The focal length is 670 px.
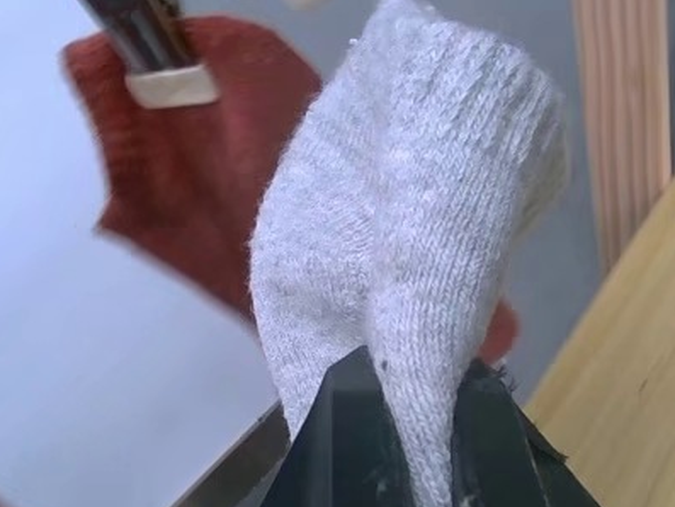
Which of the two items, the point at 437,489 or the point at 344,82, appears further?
the point at 344,82

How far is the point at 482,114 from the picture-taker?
83 millimetres

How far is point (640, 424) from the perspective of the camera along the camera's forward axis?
0.260 meters

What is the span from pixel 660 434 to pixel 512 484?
8.94 inches

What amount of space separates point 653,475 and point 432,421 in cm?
21.4

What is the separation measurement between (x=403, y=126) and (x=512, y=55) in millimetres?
17

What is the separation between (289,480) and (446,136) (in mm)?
44

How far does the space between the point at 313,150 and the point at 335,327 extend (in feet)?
0.094

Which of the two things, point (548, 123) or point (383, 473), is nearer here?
point (383, 473)

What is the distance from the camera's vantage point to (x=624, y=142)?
0.381m

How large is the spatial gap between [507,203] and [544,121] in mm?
13

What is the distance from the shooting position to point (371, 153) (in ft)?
0.301

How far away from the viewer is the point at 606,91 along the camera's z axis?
37.0 centimetres

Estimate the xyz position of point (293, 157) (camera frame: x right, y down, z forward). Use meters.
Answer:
(-0.008, -0.016, 0.115)

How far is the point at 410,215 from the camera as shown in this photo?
0.080m

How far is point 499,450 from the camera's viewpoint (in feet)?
0.212

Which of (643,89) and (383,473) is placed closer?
(383,473)

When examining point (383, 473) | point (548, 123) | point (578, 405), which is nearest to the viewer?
point (383, 473)

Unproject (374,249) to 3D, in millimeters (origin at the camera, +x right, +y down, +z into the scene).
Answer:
(5, -1, 87)

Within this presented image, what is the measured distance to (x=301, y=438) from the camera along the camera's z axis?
0.069 m

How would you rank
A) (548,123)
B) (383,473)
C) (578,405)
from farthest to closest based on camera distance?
1. (578,405)
2. (548,123)
3. (383,473)

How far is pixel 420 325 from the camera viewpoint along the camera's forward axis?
73 millimetres

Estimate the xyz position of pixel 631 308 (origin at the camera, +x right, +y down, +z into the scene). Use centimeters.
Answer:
(14.1, 2.6, 31.5)
